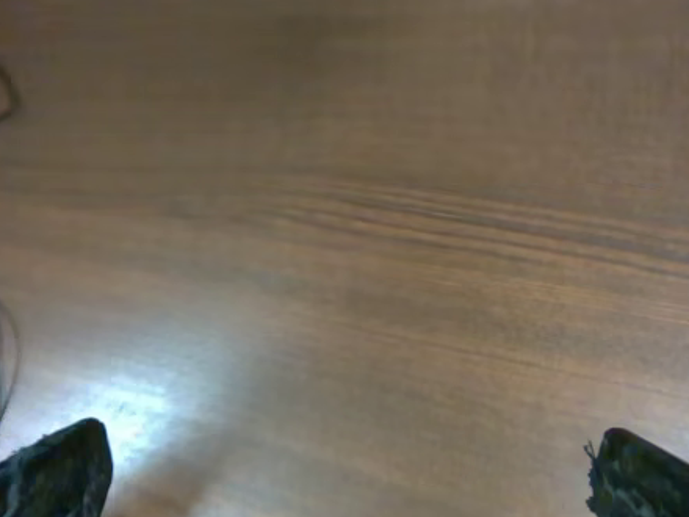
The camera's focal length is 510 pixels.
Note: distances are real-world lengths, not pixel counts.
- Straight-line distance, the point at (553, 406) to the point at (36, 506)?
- ~31.5 centimetres
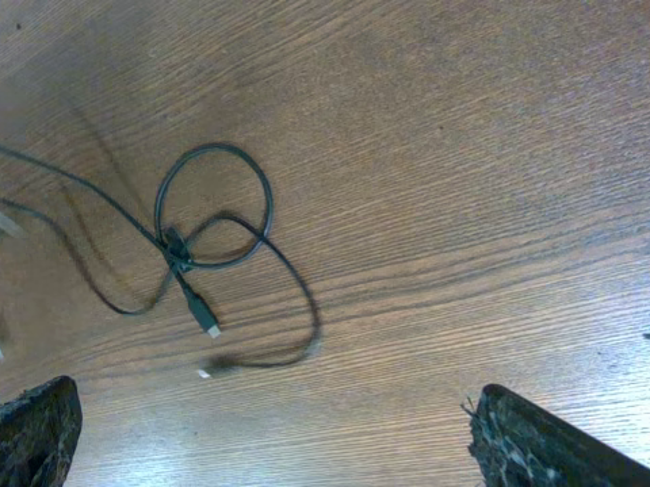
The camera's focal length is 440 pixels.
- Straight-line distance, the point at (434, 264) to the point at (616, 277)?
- ~9.1 centimetres
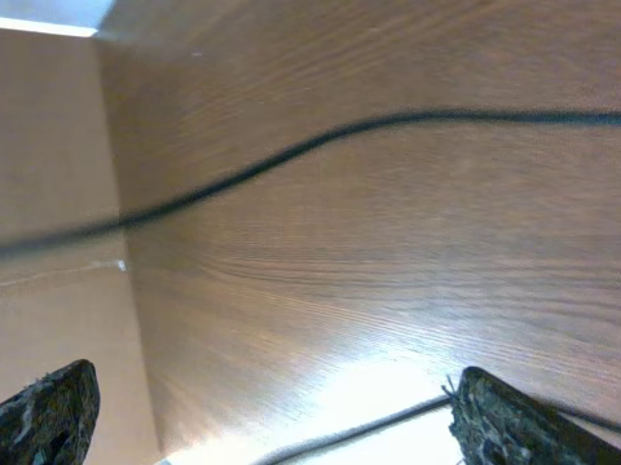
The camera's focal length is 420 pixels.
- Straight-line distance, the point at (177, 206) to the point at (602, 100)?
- ~48.4 centimetres
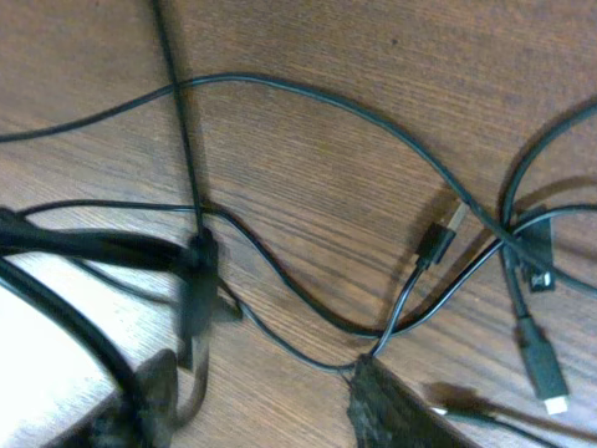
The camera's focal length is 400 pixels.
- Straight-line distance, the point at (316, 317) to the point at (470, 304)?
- ~7.2 centimetres
